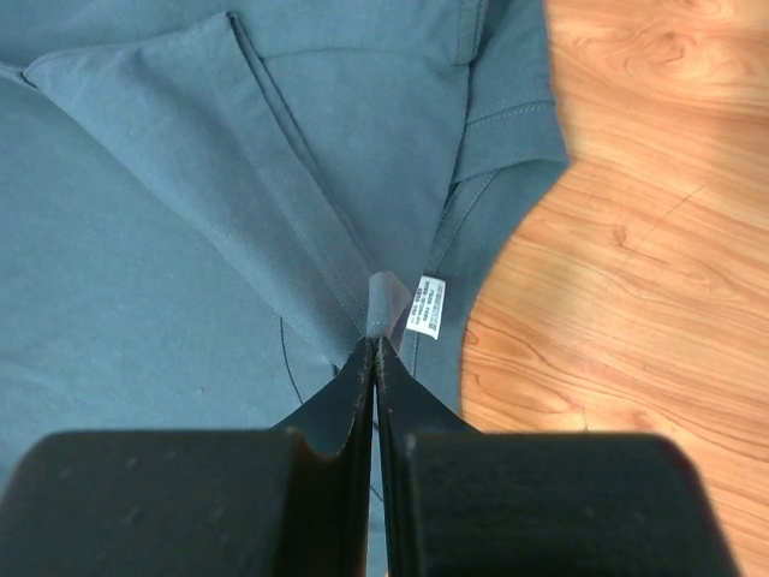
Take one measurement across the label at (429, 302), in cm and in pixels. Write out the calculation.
Physical size: about 2.5 cm
Endpoints: (422, 332), (435, 279)
Size in the image = sqrt((435 - 422)^2 + (332 - 279)^2) = 55 px
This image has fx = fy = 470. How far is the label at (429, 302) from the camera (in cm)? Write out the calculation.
Distance from the camera = focal length * physical size / size in the image = 470 * 2.5 / 55 = 21.4 cm
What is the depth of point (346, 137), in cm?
21.4
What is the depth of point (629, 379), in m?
0.205
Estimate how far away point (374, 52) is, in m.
0.204
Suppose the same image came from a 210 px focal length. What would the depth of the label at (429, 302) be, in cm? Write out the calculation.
Distance from the camera = focal length * physical size / size in the image = 210 * 2.5 / 55 = 9.5 cm
